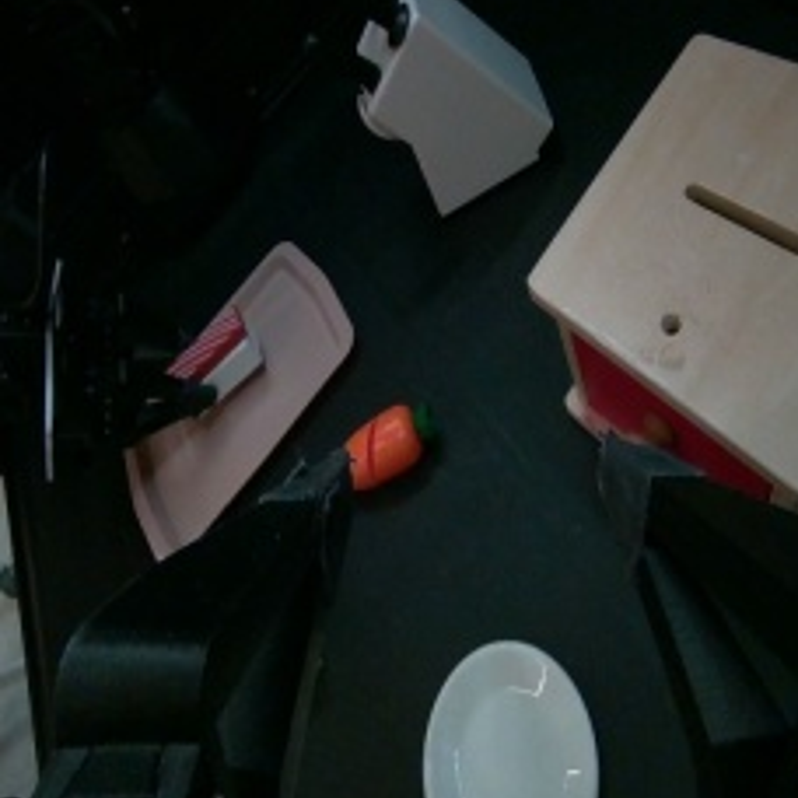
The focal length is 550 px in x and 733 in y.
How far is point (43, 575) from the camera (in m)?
0.544
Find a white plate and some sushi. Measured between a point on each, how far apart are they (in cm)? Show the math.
White plate: pixel (516, 747), depth ≈ 33.1 cm
Sushi: pixel (232, 344), depth ≈ 51.4 cm
Gap across the image ≈ 31.4 cm
Depth gap = 51.4 - 33.1 = 18.3 cm
Distance = √(gap across the image² + depth gap²) = √(31.4² + 18.3²) = 36.3 cm
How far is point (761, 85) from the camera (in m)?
0.297
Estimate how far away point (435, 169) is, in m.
0.474
